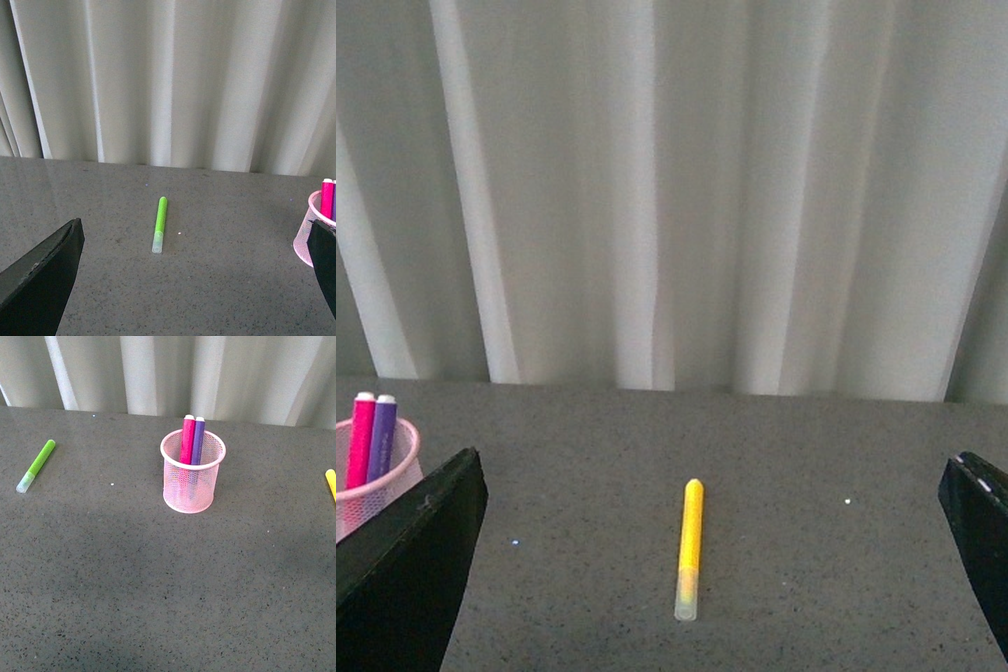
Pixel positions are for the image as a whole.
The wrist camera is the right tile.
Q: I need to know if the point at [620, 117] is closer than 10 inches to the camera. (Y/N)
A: N
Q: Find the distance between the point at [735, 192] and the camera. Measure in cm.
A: About 58.0 centimeters.
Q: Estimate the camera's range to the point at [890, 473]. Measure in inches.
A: Estimated at 20.6 inches.
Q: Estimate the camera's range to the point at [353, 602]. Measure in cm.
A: Looks like 6.4 centimeters.
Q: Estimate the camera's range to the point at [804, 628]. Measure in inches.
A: Around 15.0 inches.
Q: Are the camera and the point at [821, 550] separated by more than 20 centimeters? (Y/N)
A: Y
